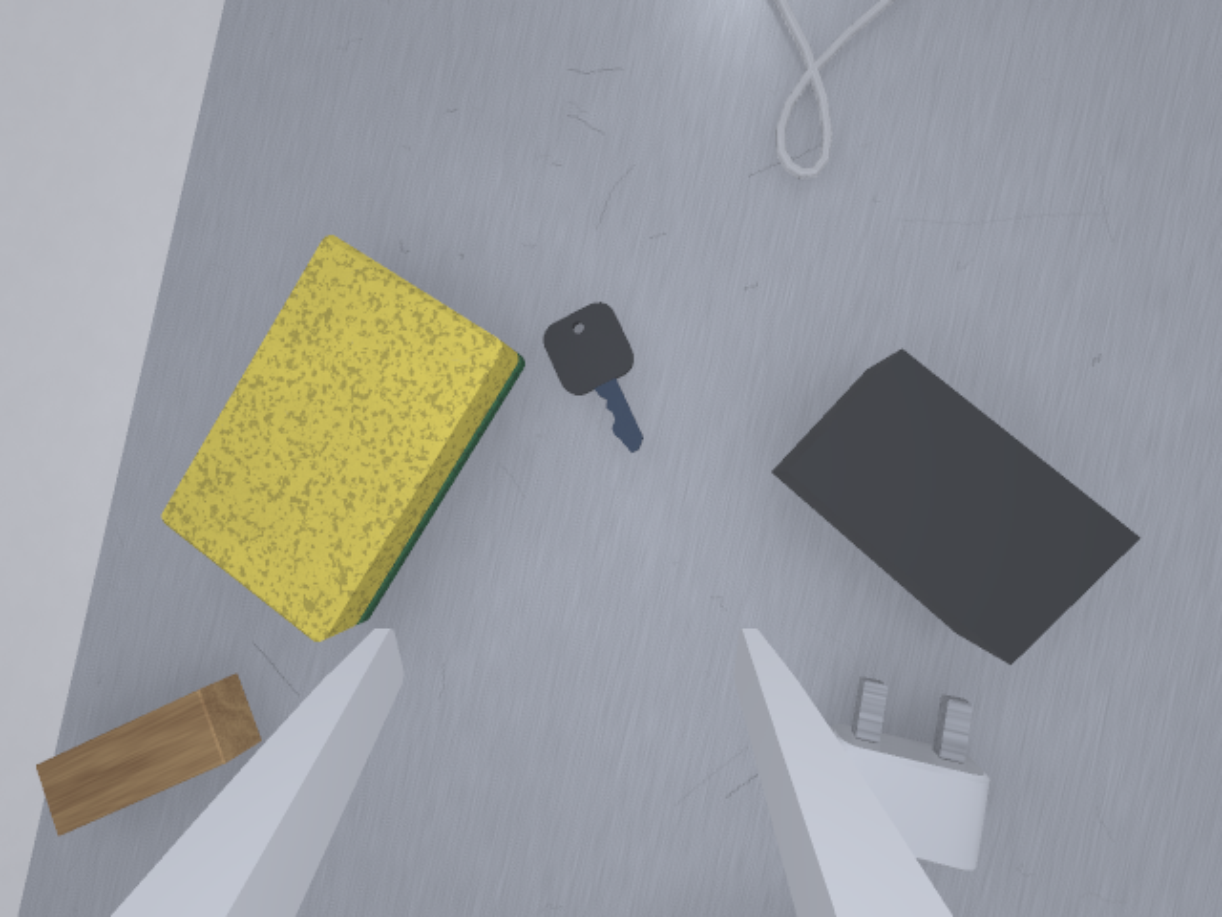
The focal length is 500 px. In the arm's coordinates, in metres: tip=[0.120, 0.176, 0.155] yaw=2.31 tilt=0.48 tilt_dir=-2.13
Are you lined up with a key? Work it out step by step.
Key: at (594, 363)
Where the gripper would land: (608, 591)
Gap right in the image ~ -0.004 m
Gap up in the image ~ 0.074 m
Image right, in the arm's axes = (cos(yaw), sin(yaw)) = (cos(2.31), sin(2.31)) = (-0.674, 0.739)
Image up, in the arm's axes = (-sin(yaw), cos(yaw)) = (-0.739, -0.674)
Move = gap right * image right + gap up * image up = -0.004 * (-0.674, 0.739) + 0.074 * (-0.739, -0.674) = (-0.052, -0.053) m
Goal = tip + move = (0.120, 0.176) + (-0.052, -0.053) = (0.068, 0.123) m
Length of the move = sqrt((-0.052)**2 + (-0.053)**2) = 0.074 m
Lined up (within 0.02 m)? 0.074 >= 0.02, so no
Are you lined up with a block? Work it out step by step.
Block: at (953, 507)
Where the gripper would land: (608, 591)
Gap right in the image ~ 0.091 m
Gap up in the image ~ 0.029 m
Image right, in the arm's axes = (cos(yaw), sin(yaw)) = (cos(2.31), sin(2.31)) = (-0.674, 0.739)
Image up, in the arm's axes = (-sin(yaw), cos(yaw)) = (-0.739, -0.674)
Move = gap right * image right + gap up * image up = 0.091 * (-0.674, 0.739) + 0.029 * (-0.739, -0.674) = (-0.083, 0.048) m
Goal = tip + move = (0.120, 0.176) + (-0.083, 0.048) = (0.037, 0.224) m
Length of the move = sqrt((-0.083)**2 + 0.048**2) = 0.096 m
Lined up (within 0.02 m)? 0.096 >= 0.02, so no
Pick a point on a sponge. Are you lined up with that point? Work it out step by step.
Sponge: at (340, 440)
Where the gripper would land: (608, 591)
Gap right in the image ~ -0.079 m
Gap up in the image ~ 0.049 m
Image right, in the arm's axes = (cos(yaw), sin(yaw)) = (cos(2.31), sin(2.31)) = (-0.674, 0.739)
Image up, in the arm's axes = (-sin(yaw), cos(yaw)) = (-0.739, -0.674)
Move = gap right * image right + gap up * image up = -0.079 * (-0.674, 0.739) + 0.049 * (-0.739, -0.674) = (0.017, -0.091) m
Goal = tip + move = (0.120, 0.176) + (0.017, -0.091) = (0.137, 0.085) m
Length of the move = sqrt(0.017**2 + (-0.091)**2) = 0.093 m
Lined up (within 0.02 m)? 0.093 >= 0.02, so no
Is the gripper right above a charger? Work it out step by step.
Charger: at (921, 778)
Where the gripper would land: (608, 591)
Gap right in the image ~ 0.086 m
Gap up in the image ~ -0.043 m
Image right, in the arm's axes = (cos(yaw), sin(yaw)) = (cos(2.31), sin(2.31)) = (-0.674, 0.739)
Image up, in the arm's axes = (-sin(yaw), cos(yaw)) = (-0.739, -0.674)
Move = gap right * image right + gap up * image up = 0.086 * (-0.674, 0.739) + (-0.043) * (-0.739, -0.674) = (-0.026, 0.093) m
Goal = tip + move = (0.120, 0.176) + (-0.026, 0.093) = (0.094, 0.269) m
Length of the move = sqrt((-0.026)**2 + 0.093**2) = 0.097 m
Lined up (within 0.02 m)? 0.097 >= 0.02, so no
